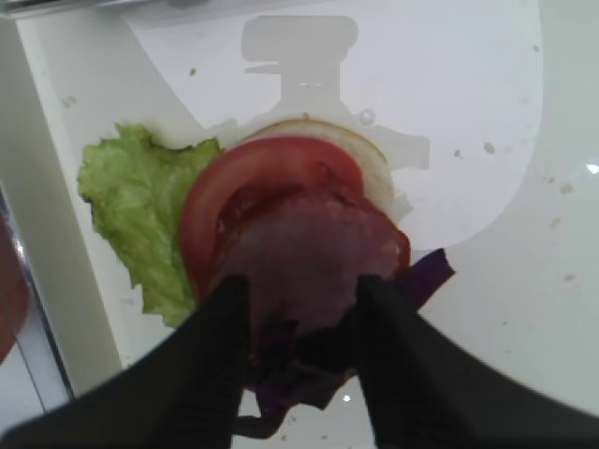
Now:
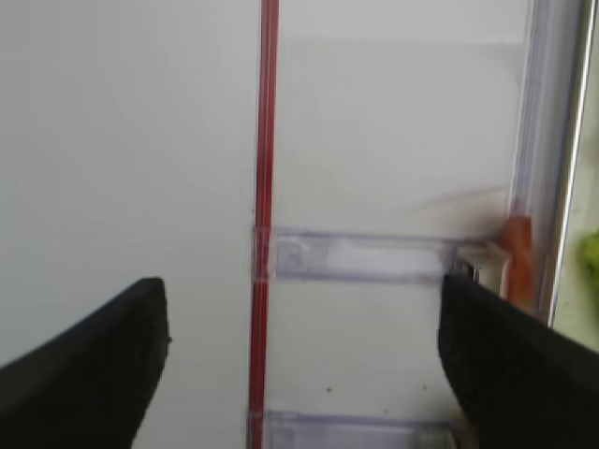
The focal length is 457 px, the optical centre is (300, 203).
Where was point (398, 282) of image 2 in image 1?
out of view
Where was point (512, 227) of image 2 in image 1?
out of view
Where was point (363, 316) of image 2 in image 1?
out of view
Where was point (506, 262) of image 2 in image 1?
out of view
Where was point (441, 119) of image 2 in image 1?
out of view
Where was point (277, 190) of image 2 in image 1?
out of view
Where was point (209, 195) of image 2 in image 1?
out of view
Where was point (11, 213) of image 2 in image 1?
out of view
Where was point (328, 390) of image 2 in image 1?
out of view
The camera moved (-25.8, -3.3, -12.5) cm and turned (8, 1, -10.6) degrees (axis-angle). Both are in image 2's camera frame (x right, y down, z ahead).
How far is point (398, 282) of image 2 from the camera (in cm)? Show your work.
In image 1: out of view, so can't triangulate
Depth ≈ 31.0 cm
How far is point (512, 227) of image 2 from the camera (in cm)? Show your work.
In image 1: out of view, so can't triangulate
Depth ≈ 26.1 cm
